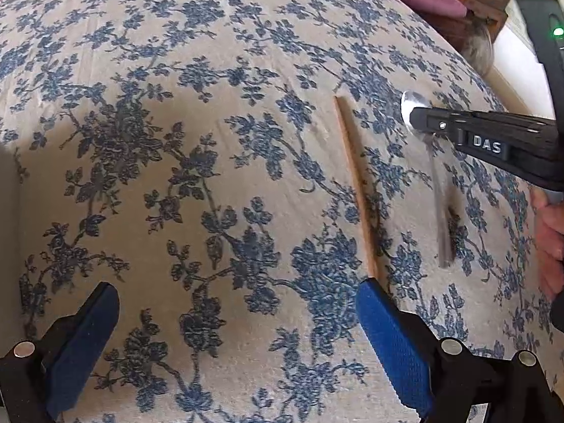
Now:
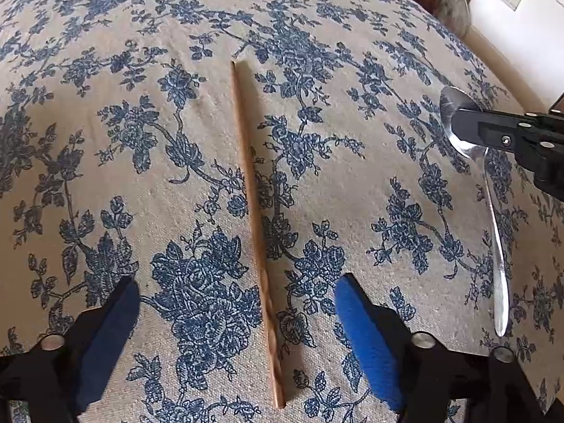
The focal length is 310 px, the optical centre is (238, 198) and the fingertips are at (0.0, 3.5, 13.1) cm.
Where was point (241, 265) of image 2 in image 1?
[357, 259]
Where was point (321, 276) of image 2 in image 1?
[407, 271]
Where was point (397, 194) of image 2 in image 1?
[452, 217]
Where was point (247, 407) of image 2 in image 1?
[359, 368]
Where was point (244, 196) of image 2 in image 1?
[356, 208]
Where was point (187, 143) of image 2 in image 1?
[310, 161]
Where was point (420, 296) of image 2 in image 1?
[467, 292]
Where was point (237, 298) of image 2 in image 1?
[355, 283]
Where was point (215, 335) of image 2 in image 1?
[340, 311]
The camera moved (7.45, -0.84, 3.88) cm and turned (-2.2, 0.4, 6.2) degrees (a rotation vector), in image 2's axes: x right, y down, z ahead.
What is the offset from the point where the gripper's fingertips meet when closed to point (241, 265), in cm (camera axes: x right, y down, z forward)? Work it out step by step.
In image 1: (357, 259)
Lens distortion: too large to triangulate
Estimated depth ≈ 14.4 cm
Right of the camera = (x - centre x) · depth / focal length = (241 - 238) · 14.4 / 310 = 0.1 cm
Down from the camera = (y - centre y) · depth / focal length = (265 - 198) · 14.4 / 310 = 3.1 cm
From the fingertips = (right, down, depth) - fingertips = (0.1, 3.1, 14.4) - (0.0, 3.5, 13.1) = (0.1, -0.4, 1.3) cm
Would closing now pinch that exact spot? maybe
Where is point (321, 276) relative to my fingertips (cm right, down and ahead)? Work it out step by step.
In image 1: (407, 271)
Lens distortion: too large to triangulate
Estimated depth ≈ 14.2 cm
Right of the camera ≈ 4.0 cm
Down from the camera ≈ 3.8 cm
From the fingertips = (right, down, depth) - fingertips = (4.0, 3.8, 14.2) - (0.0, 3.5, 13.1) = (4.0, 0.3, 1.1) cm
Would closing now pinch that exact spot? maybe
